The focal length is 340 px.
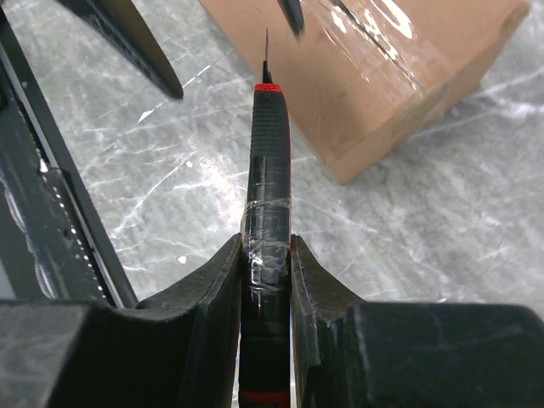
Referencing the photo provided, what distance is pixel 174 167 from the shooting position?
15.05 inches

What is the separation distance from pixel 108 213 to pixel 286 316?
35.7 cm

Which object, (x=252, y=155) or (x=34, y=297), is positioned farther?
(x=34, y=297)

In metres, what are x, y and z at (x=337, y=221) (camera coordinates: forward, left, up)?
(0.330, -0.058, -0.019)

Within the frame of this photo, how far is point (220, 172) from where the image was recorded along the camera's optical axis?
367 mm

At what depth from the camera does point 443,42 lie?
0.22 metres

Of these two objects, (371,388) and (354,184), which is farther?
(354,184)

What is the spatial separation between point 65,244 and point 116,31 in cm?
37.3

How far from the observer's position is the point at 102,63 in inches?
16.66

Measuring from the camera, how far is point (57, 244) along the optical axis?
41.2 cm

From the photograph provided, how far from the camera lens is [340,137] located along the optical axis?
232 mm

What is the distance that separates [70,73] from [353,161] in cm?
40.0

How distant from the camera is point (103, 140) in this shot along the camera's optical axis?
41.2 cm

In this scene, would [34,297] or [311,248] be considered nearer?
[311,248]

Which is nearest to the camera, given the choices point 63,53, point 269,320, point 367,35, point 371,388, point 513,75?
point 371,388

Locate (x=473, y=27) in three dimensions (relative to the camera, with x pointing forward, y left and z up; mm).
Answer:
(216, -127, 114)

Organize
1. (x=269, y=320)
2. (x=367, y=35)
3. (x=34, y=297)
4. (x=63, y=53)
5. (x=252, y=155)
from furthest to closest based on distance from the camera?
(x=63, y=53), (x=34, y=297), (x=367, y=35), (x=252, y=155), (x=269, y=320)

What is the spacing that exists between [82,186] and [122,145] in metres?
0.08

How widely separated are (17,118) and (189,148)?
0.27 meters

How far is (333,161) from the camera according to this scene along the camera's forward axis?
0.23 metres

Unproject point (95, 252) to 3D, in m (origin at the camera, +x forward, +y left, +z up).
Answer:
(0.401, 0.222, -0.060)

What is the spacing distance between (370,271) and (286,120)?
218 millimetres

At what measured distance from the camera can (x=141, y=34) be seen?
13.4cm
